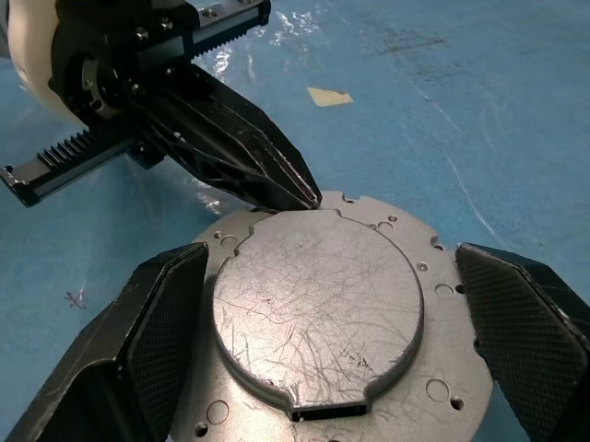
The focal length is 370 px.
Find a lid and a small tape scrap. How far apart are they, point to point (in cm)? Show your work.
Lid: pixel (318, 305), depth ~ 8.6 cm
Small tape scrap: pixel (329, 97), depth ~ 24.0 cm
Gap in the image plane ~ 10.3 cm
Depth gap = 24.0 - 8.6 = 15.4 cm
Total distance = sqrt(gap in the image plane**2 + depth gap**2) = sqrt(10.3**2 + 15.4**2) = 18.5 cm
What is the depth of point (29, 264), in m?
0.169
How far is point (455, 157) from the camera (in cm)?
19.2
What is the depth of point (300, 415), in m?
0.072
